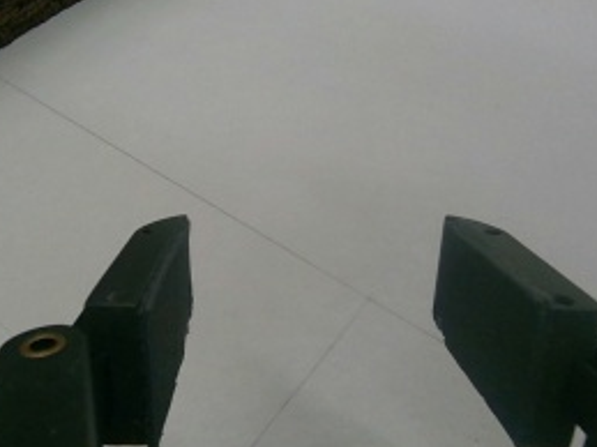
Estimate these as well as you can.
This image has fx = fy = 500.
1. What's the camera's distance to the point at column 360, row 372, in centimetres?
16.8 cm
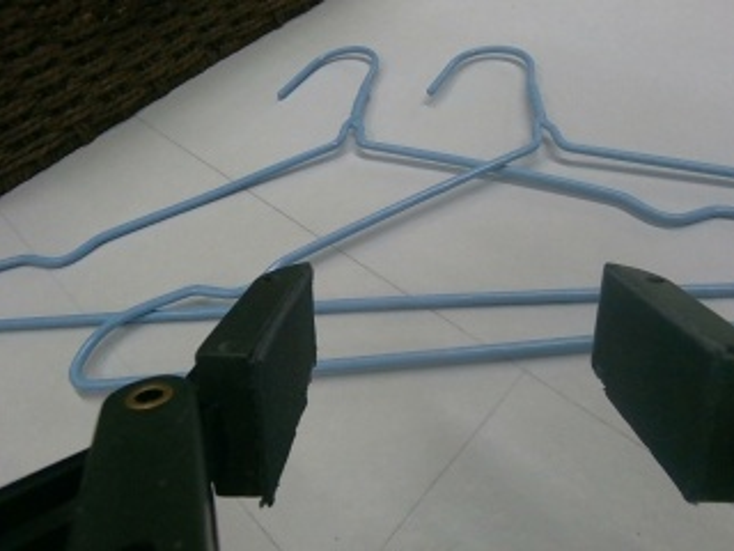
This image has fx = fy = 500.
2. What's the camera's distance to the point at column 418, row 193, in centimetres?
22.6 cm
